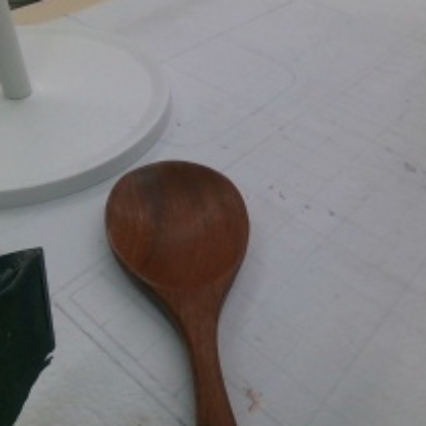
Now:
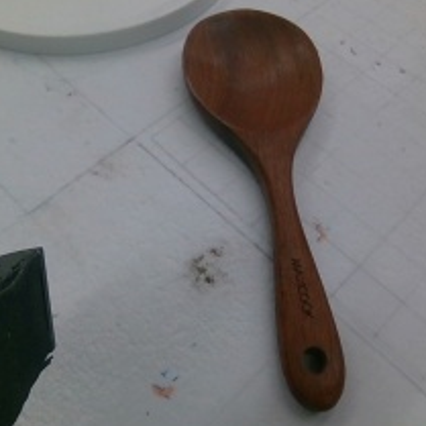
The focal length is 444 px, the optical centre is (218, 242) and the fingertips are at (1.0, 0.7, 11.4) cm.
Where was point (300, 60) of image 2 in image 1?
[227, 208]
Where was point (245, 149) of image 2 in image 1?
[167, 308]
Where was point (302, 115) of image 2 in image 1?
[228, 266]
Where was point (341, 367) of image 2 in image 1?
out of view
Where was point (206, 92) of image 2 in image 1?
[128, 246]
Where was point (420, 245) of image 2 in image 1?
[363, 407]
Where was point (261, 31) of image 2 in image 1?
[188, 181]
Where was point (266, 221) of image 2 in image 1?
[190, 390]
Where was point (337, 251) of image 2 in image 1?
[271, 422]
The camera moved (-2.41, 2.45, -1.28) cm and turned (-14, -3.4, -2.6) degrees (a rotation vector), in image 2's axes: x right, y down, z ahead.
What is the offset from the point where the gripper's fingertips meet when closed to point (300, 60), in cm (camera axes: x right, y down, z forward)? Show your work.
In image 1: (227, 208)
Lens distortion: small
Without the rotation = (227, 208) rotated by (14, 3.4, 2.6) degrees = (259, 95)
Parallax in x = 259 - 300 = -41 px
Pixels from centre = 259 - 218 = 41 px
Depth = (focal length × move right - pixels from centre × move ahead) / parallax = (444 × (-2.41) - 41 × (-1.28)) / (-41) = (-1070.04 - (-52.48)) / (-41) = -1017.56 / (-41) = 24.8 cm
Right of the camera = (x - centre x) × depth / focal length = (300 - 218) × 24.8 / 444 = 4.6 cm
Down from the camera = (y - centre y) × depth / focal length = (60 - 242) × 24.8 / 444 = -10.2 cm
Offset = (right, down, depth) - fingertips = (4.6, -10.2, 24.8) - (1.0, 0.7, 11.4) = (3.6, -10.9, 13.4) cm
Between the fingers? no
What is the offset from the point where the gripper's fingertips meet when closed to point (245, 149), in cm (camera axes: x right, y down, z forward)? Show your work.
In image 1: (167, 308)
Lens distortion: small
Without the rotation = (167, 308) rotated by (14, 3.4, 2.6) degrees = (193, 197)
Parallax in x = 193 - 245 = -52 px
Pixels from centre = 193 - 218 = -25 px
Depth = (focal length × move right - pixels from centre × move ahead) / parallax = (444 × (-2.41) - (-25) × (-1.28)) / (-52) = (-1070.04 - 32) / (-52) = -1102.04 / (-52) = 21.2 cm
Right of the camera = (x - centre x) × depth / focal length = (245 - 218) × 21.2 / 444 = 1.3 cm
Down from the camera = (y - centre y) × depth / focal length = (149 - 242) × 21.2 / 444 = -4.4 cm
Offset = (right, down, depth) - fingertips = (1.3, -4.4, 21.2) - (1.0, 0.7, 11.4) = (0.3, -5.1, 9.8) cm
Between the fingers? no
